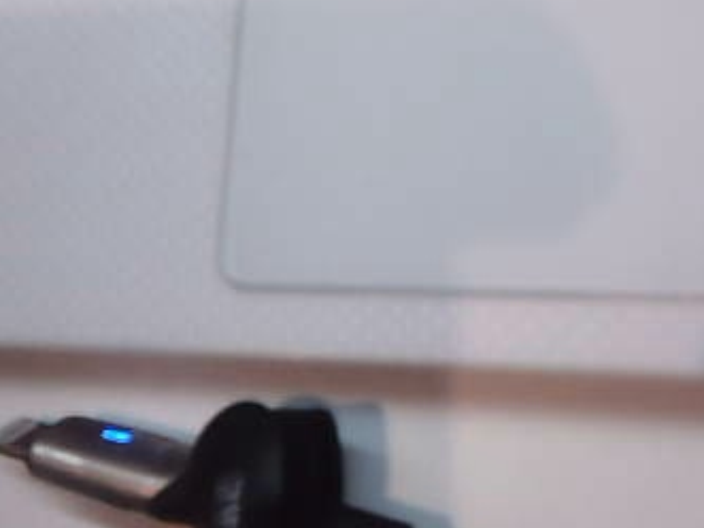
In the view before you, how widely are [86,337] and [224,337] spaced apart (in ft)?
0.057

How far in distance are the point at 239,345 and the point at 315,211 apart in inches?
0.67

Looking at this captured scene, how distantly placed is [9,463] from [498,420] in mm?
61

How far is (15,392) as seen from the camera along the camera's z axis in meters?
0.122

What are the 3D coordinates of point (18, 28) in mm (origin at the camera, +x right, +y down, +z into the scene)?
(-43, -30, 123)

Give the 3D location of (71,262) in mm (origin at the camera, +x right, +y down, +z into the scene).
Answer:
(-33, 0, 114)

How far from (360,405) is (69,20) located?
0.060 metres

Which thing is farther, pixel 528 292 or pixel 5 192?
pixel 5 192

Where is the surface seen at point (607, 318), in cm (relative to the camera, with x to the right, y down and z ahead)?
(2.5, 0.5, 9.4)

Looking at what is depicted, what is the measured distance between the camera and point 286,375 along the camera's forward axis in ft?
0.362

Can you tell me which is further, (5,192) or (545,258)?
(5,192)

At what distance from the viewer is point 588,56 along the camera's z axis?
3.90 inches

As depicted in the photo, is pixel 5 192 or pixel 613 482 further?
pixel 5 192

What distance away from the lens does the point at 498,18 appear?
0.337ft

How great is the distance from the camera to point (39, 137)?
0.119 metres

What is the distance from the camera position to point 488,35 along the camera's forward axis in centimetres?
10.3

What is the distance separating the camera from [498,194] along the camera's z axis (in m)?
0.100

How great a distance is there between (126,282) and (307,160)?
0.025m

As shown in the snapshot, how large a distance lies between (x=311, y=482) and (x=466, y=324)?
0.076 ft

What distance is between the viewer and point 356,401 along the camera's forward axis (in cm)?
10.7

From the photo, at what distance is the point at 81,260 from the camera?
11.4 cm
